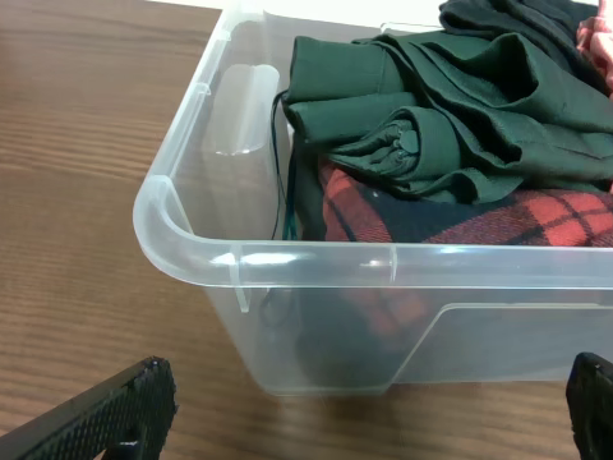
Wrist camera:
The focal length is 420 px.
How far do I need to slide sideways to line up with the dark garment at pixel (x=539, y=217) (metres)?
Right 0.065 metres

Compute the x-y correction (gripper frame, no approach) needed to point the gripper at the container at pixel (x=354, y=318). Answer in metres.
Left 0.002 metres, then down 0.026 metres

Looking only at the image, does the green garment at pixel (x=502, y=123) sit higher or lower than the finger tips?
Higher

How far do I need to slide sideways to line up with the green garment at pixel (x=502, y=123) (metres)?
Right 0.054 metres

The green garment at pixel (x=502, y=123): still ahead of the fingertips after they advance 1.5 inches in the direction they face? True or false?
True

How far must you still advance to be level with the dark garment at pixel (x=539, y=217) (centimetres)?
Approx. 6.6 centimetres

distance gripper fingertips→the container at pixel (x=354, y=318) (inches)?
Approx. 2.4 inches

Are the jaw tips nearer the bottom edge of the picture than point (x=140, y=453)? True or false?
False

